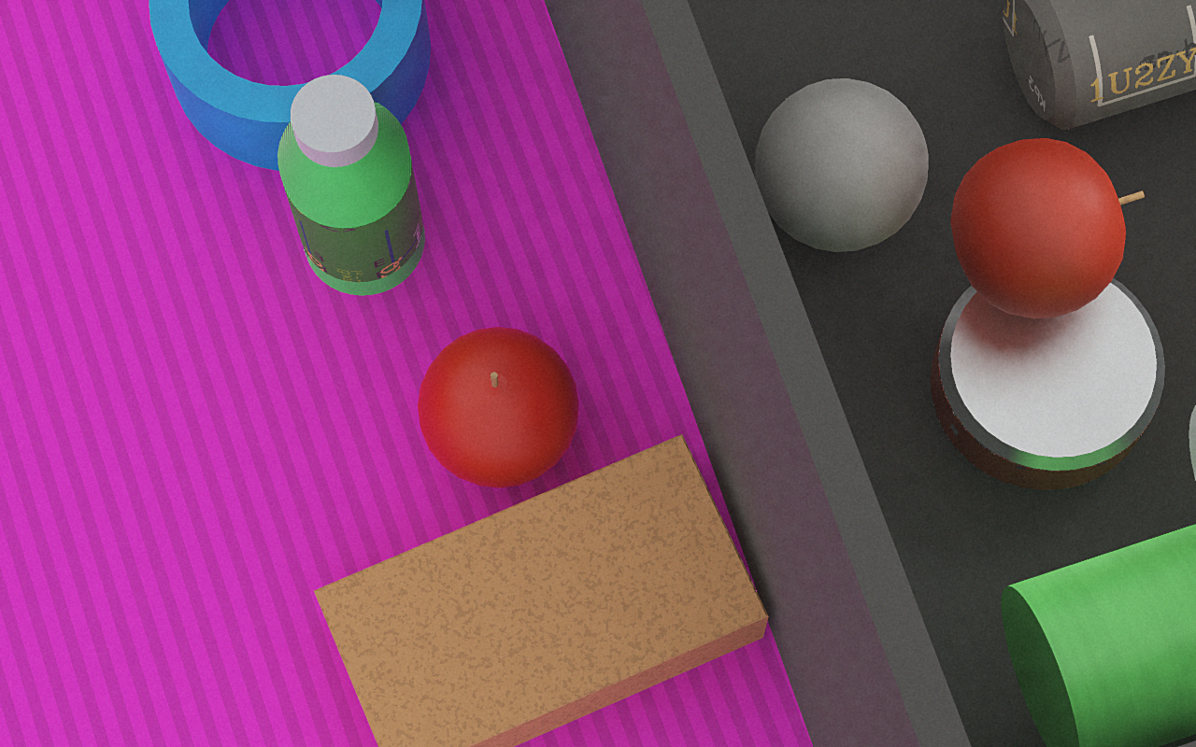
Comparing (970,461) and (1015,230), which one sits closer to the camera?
(1015,230)

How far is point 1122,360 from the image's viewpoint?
3.126 feet

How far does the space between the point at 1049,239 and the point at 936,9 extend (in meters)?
0.17

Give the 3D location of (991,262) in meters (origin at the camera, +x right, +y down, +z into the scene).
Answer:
(0.141, -0.040, 0.913)

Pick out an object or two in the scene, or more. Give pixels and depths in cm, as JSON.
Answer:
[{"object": "ball", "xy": [841, 164], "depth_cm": 94.8}, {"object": "bottle", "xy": [351, 187], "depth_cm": 91.5}]

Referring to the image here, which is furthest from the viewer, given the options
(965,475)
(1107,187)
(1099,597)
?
(965,475)

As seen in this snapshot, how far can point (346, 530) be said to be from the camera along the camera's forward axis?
973 millimetres

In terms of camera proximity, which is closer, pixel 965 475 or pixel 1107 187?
pixel 1107 187

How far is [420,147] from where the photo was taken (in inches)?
40.30

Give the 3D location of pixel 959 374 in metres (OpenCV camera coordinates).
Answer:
(0.135, 0.001, 0.951)

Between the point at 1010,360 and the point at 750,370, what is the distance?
0.574 ft

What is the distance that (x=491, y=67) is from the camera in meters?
1.03

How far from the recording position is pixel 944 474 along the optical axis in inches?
38.40

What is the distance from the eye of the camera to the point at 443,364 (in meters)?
0.94

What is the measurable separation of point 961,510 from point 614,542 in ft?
0.45

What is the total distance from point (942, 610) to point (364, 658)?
21.8 cm

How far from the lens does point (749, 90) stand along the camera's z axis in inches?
40.45

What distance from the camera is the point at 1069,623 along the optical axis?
2.794 ft
